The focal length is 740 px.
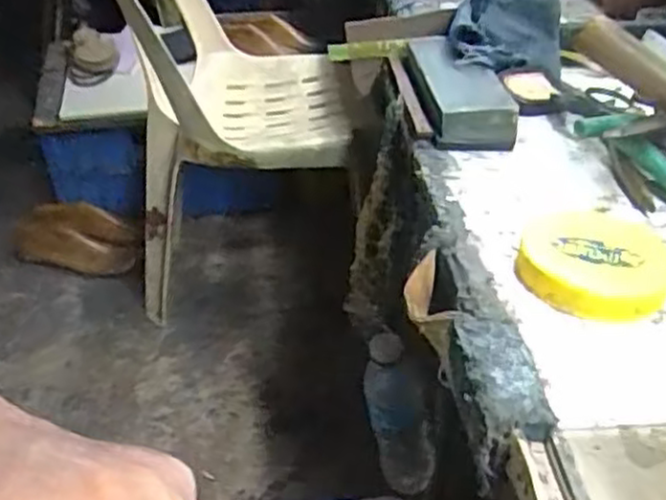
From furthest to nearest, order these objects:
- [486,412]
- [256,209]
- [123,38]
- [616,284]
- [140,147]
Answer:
[123,38] > [256,209] > [140,147] > [616,284] > [486,412]

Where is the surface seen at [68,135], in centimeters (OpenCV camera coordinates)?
(-59.2, -25.6, 169.6)

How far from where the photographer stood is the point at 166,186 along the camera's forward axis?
1.36 meters

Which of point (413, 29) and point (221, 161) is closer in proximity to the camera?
point (413, 29)

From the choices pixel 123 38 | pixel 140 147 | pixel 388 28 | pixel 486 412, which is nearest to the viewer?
pixel 486 412

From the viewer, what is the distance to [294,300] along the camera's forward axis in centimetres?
158.6

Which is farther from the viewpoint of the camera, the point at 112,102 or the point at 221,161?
the point at 112,102

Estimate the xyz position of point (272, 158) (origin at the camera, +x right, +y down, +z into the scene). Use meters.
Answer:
(-0.103, -0.155, 1.266)

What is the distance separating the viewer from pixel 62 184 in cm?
179.7

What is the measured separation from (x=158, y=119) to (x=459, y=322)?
3.513ft

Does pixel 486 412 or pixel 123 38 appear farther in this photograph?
pixel 123 38

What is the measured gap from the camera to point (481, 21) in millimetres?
690

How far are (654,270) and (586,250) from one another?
0.04m

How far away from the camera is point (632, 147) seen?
55.5 centimetres

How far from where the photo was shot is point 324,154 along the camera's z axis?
1240mm

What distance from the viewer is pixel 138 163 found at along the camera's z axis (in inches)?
62.93

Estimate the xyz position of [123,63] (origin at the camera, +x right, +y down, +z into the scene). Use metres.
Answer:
(-0.536, -0.479, 1.938)

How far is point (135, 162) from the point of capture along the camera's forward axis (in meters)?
1.60

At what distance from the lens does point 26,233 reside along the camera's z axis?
179.2 centimetres

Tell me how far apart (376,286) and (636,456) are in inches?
17.07

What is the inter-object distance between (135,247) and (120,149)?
21.4 cm

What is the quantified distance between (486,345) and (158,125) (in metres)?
1.09
